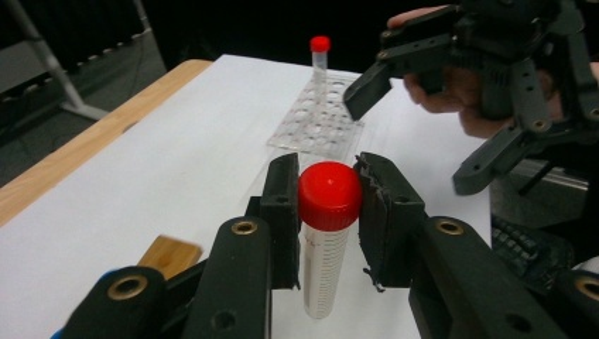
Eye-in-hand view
Q1. Find the real distance, not the image one, between the white table located at x=175, y=163 and the red-capped tube located at x=325, y=239. In m, please. Digits only.
A1. 0.354

Q2. Would the red-capped tube located at x=325, y=239 be more than 0.043 meters from the camera in this shot?
A2. Yes

Q3. Is the spot at x=533, y=67 nearer the camera than the spot at x=584, y=286, or is it the reverse?
A3. spot at x=584, y=286

Q4. Work out how far the spot at x=99, y=177 is from the spot at x=584, y=286. In m, please. Digits only.
A4. 0.459

Q5. The white table located at x=175, y=163 is how far from the camera in m? Digits only.
A5. 0.407

Q6. Estimate depth: the spot at x=418, y=149. In m, please. Digits only.
A6. 0.406

